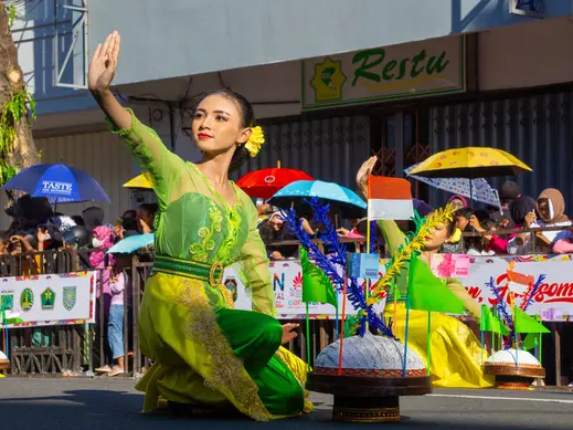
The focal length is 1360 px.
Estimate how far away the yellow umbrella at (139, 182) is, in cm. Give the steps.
Opposite edges: (122, 185), (153, 187)
Real size ≈ 36.2 cm
Apparent size = √((153 − 122)² + (187 − 185)²) = 31 px
Distance from the camera = focal length × real size ÷ apparent size = 1360 × 36.2 ÷ 31 = 1588.1 cm
